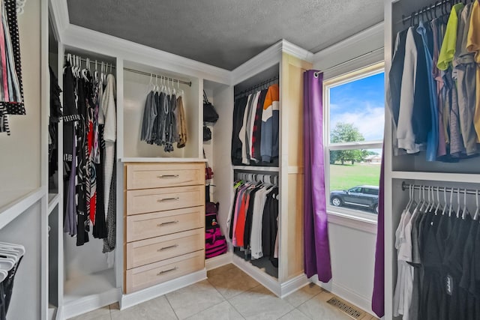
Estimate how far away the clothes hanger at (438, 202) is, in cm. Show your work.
Edges: (438, 187), (436, 214)
Actual span ≈ 16.2 cm
Span in the image = √((438 − 436)² + (214 − 187)²) = 27 px
Focal length ≈ 220 px
Distance = focal length × actual span ÷ span in the image = 220 × 16.2 ÷ 27 = 132.0 cm
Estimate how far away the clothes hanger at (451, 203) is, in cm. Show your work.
Edges: (452, 187), (449, 216)
Actual span ≈ 16.3 cm
Span in the image = √((452 − 449)² + (216 − 187)²) = 29 px
Distance = focal length × actual span ÷ span in the image = 220 × 16.3 ÷ 29 = 123.7 cm
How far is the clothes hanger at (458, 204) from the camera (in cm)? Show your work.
Edges: (459, 188), (458, 217)
Actual span ≈ 16.7 cm
Span in the image = √((459 − 458)² + (217 − 188)²) = 29 px
Distance = focal length × actual span ÷ span in the image = 220 × 16.7 ÷ 29 = 126.7 cm
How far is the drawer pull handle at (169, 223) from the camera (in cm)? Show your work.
Edges: (157, 225), (178, 221)
Actual span ≈ 20.0 cm
Span in the image = √((178 − 157)² + (225 − 221)²) = 21 px
Distance = focal length × actual span ÷ span in the image = 220 × 20.0 ÷ 21 = 209.5 cm
